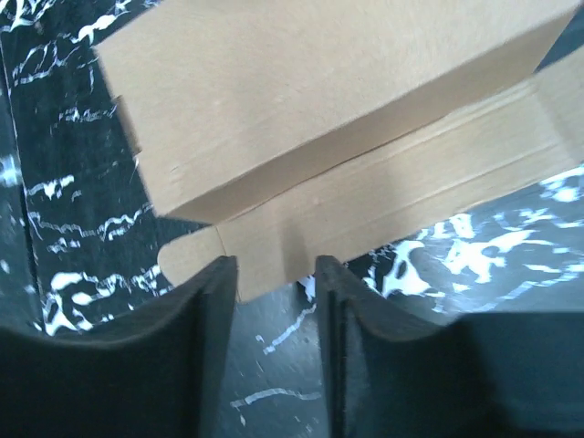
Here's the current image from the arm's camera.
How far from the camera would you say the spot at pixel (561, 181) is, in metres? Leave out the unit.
0.164

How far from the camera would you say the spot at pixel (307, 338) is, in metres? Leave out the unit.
0.196

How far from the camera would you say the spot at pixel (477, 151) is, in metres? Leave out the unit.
0.174

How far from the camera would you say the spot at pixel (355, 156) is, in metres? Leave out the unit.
0.186

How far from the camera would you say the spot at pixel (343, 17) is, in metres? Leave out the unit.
0.139

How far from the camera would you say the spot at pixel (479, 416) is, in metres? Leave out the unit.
0.033

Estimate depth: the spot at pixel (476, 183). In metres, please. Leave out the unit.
0.174

